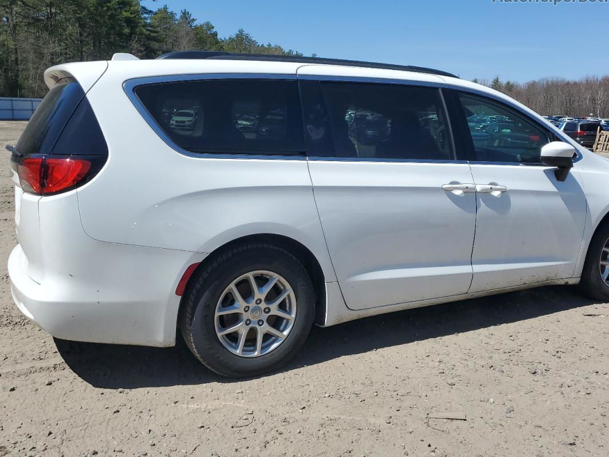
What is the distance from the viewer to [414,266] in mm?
4012

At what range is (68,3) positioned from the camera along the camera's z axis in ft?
220

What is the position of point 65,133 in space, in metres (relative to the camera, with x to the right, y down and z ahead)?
(-1.27, -0.50, 3.14)

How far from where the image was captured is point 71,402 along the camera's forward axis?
3296 mm

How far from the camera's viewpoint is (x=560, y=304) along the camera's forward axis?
510cm

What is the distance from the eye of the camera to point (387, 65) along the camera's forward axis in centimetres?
437

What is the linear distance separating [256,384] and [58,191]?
5.17 ft

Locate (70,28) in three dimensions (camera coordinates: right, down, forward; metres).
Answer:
(-27.27, -23.24, 68.89)

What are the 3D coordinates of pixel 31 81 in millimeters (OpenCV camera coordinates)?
(-30309, -16354, 65709)

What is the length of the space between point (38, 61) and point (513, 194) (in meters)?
72.1

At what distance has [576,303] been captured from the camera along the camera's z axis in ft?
16.8

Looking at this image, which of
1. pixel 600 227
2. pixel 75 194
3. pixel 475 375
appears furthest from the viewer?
pixel 600 227

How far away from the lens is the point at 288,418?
319 cm

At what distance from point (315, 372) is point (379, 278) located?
735mm

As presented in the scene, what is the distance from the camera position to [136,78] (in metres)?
3.28

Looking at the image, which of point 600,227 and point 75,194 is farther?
point 600,227

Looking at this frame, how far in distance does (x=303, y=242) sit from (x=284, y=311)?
45cm

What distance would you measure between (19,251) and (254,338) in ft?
5.00

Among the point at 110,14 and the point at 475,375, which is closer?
the point at 475,375

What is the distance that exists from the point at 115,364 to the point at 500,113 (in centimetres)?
335

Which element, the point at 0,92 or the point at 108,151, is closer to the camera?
the point at 108,151

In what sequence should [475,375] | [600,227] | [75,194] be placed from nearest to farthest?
[75,194] → [475,375] → [600,227]

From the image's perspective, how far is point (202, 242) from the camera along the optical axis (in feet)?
10.7
